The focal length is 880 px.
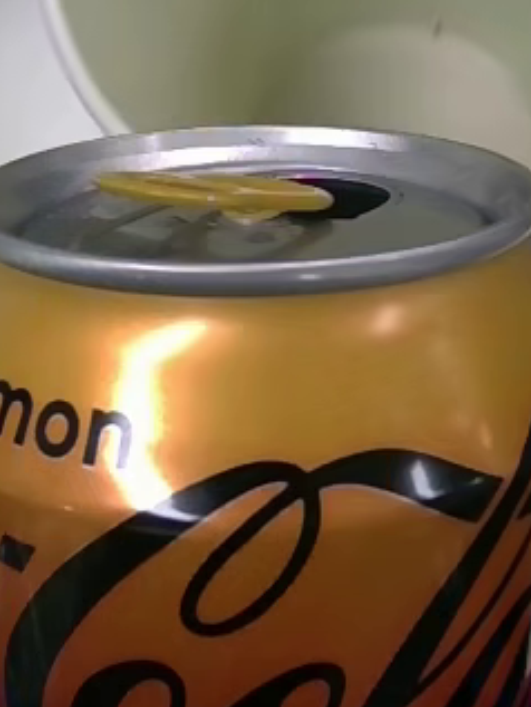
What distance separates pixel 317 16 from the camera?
421 millimetres

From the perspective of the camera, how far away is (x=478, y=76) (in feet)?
1.420

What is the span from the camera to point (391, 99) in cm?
43.7

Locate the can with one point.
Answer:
(257, 518)

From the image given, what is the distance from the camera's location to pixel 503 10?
1.299 feet

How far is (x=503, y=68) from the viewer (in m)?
0.420

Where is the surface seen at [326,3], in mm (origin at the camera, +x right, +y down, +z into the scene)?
(30, -170, 415)

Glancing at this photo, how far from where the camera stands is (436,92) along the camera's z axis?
43.6 centimetres

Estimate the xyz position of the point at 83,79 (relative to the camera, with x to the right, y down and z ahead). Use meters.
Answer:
(-0.051, -0.077, 0.243)

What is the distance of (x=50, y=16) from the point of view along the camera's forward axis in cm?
24.7

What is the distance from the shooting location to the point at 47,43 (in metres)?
0.499
